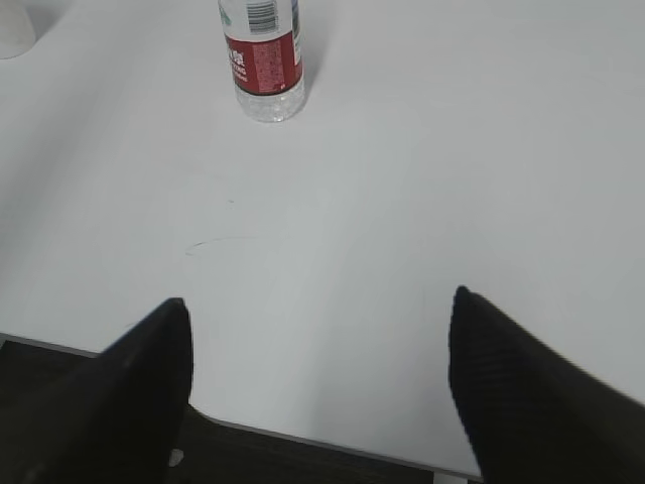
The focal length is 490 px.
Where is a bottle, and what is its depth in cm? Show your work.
Position in the image: (264, 61)
Edges: (229, 62), (301, 57)
Apparent span = √((301 − 229)² + (62 − 57)²) = 72 px
Real span ≈ 6.0 cm
Distance = focal length × real span ÷ apparent span = 490 × 6.0 ÷ 72 = 40.8 cm
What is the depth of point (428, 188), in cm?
41.4
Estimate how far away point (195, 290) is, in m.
0.364
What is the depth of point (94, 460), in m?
0.073
